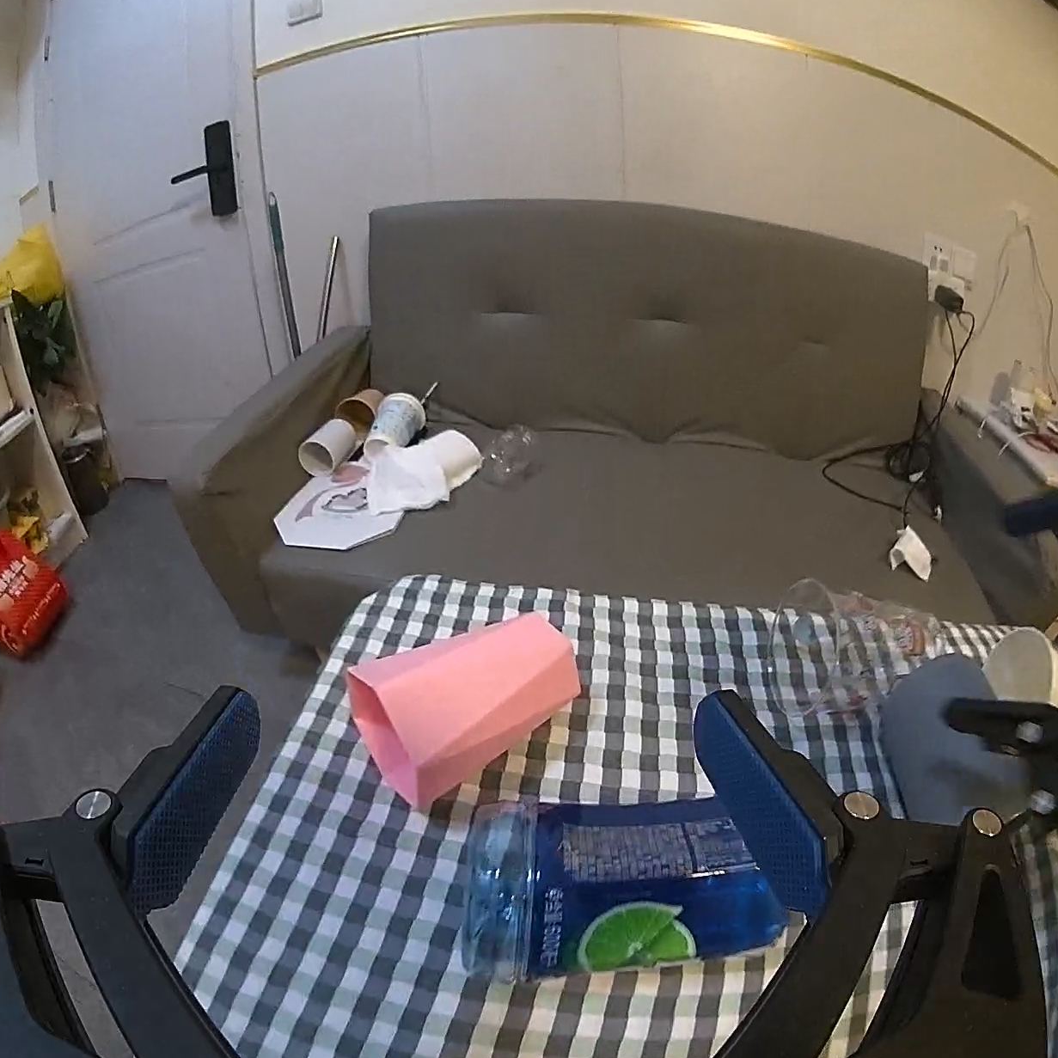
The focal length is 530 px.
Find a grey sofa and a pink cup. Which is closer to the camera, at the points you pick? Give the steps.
Grey sofa: at (633, 436), depth ≈ 96.4 cm
Pink cup: at (466, 706), depth ≈ 20.8 cm
Depths: 20.8 < 96.4
Answer: pink cup
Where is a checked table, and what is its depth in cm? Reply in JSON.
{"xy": [341, 917], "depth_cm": 17.6}
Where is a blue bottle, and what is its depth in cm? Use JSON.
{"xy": [625, 891], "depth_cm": 12.9}
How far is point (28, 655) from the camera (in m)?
0.957
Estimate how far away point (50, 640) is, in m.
1.003
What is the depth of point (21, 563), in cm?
95.4
